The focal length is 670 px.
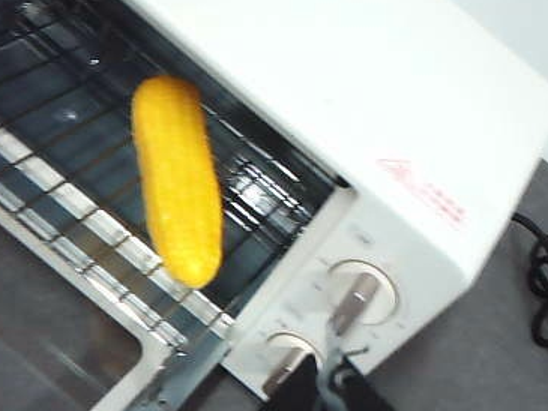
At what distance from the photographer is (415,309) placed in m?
0.309

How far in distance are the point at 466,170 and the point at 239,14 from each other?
0.132 m

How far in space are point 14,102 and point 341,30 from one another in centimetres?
23.8

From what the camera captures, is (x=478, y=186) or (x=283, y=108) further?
(x=478, y=186)

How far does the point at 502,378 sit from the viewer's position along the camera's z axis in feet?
1.780

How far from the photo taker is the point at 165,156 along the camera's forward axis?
0.371 metres

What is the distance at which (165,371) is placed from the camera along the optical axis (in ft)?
1.284

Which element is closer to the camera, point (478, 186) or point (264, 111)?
point (264, 111)

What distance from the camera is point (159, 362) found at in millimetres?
383

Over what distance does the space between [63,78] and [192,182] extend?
187 mm

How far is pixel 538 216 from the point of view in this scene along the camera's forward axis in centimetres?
71.0

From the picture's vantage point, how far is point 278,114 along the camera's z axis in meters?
0.296

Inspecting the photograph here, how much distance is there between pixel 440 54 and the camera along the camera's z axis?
15.39 inches

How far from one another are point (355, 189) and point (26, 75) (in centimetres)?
29.4

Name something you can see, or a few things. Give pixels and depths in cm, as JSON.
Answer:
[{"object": "corn", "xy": [176, 179], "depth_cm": 36.5}, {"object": "oven", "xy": [331, 50], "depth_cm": 34.2}, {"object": "knobs", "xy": [355, 294], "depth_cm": 30.1}]

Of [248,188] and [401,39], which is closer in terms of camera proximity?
[401,39]

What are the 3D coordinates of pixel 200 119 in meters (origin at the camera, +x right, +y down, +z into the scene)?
(-0.042, -0.049, 0.396)

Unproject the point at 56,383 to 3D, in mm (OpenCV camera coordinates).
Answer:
(-124, 102, 395)
